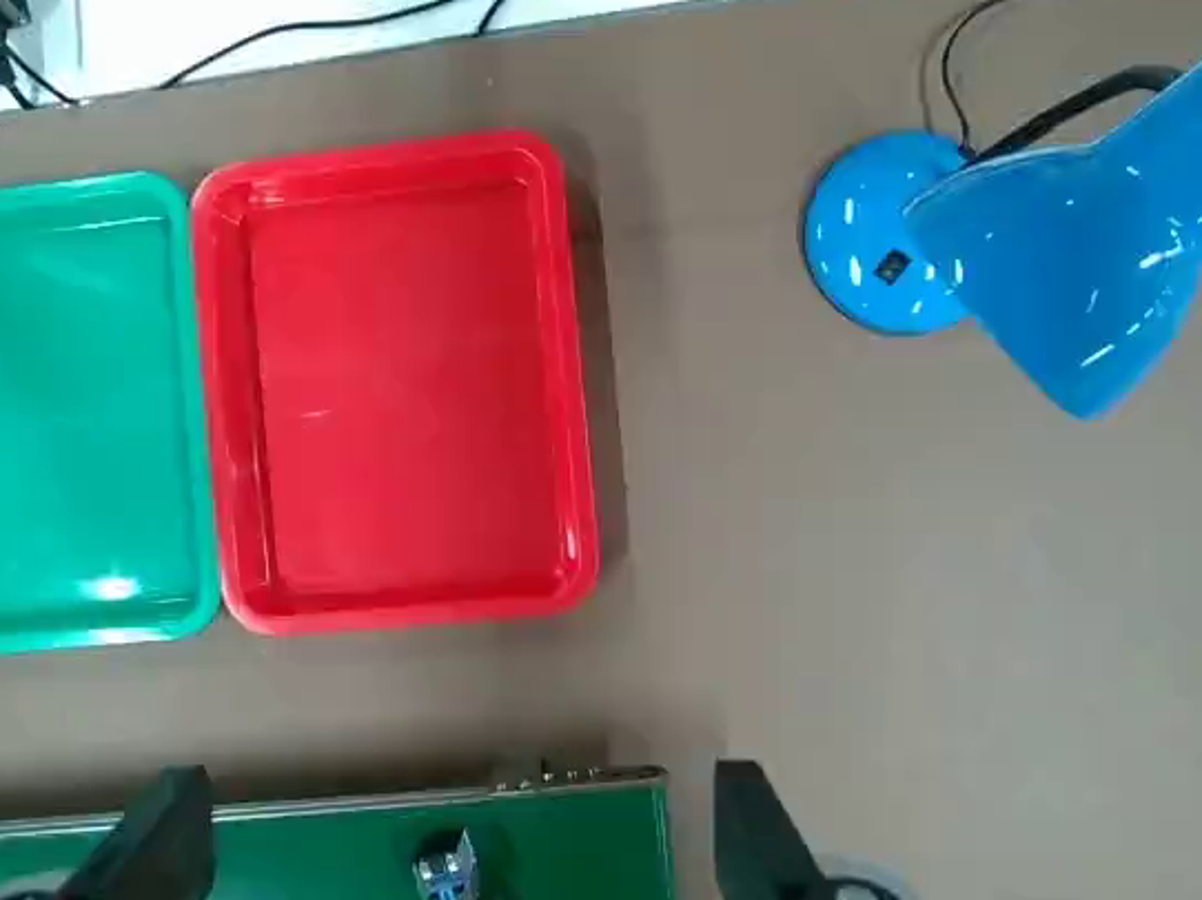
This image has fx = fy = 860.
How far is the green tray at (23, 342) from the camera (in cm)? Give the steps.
Real span ~ 32.9 cm
Opposite edges: (10, 190), (48, 647)
Span in the image = sqrt((48 - 10)**2 + (647 - 190)**2) = 459 px
Depth = focal length * real span / span in the image = 860 * 32.9 / 459 = 61.6 cm
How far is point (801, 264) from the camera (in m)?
0.603
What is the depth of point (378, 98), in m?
0.625
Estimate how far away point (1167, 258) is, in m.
0.284
